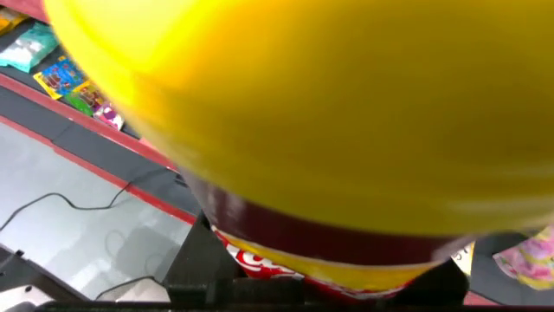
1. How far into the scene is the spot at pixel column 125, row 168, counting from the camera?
46.8 inches
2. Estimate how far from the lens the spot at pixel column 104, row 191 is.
49.4 inches
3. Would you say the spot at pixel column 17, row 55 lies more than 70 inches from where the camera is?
no
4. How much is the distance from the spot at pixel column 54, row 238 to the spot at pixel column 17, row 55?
28.5 inches
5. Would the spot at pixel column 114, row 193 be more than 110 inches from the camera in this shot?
no
